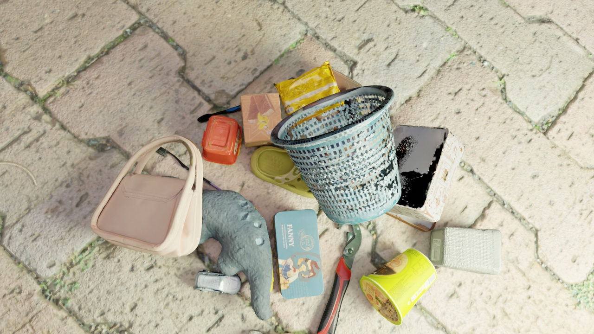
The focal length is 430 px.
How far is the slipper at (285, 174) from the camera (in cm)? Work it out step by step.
Edges: (251, 170), (314, 197)
Actual size across the view ≈ 14.0 cm
Apparent size = sqrt((314 - 251)^2 + (197 - 170)^2) = 69 px
Depth = focal length * actual size / apparent size = 430 * 14.0 / 69 = 87.2 cm
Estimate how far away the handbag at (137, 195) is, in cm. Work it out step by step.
Edges: (167, 136), (166, 256)
Actual size across the view ≈ 22.8 cm
Apparent size = sqrt((167 - 166)^2 + (256 - 136)^2) = 120 px
Depth = focal length * actual size / apparent size = 430 * 22.8 / 120 = 81.7 cm
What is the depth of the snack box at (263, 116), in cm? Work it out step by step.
Edges: (260, 94), (260, 145)
Actual size across the view ≈ 10.7 cm
Apparent size = 145 - 94 = 51 px
Depth = focal length * actual size / apparent size = 430 * 10.7 / 51 = 90.2 cm
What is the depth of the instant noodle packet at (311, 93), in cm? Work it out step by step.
Edges: (283, 105), (337, 83)
Actual size across the view ≈ 12.0 cm
Apparent size = sqrt((337 - 283)^2 + (105 - 83)^2) = 58 px
Depth = focal length * actual size / apparent size = 430 * 12.0 / 58 = 89.0 cm
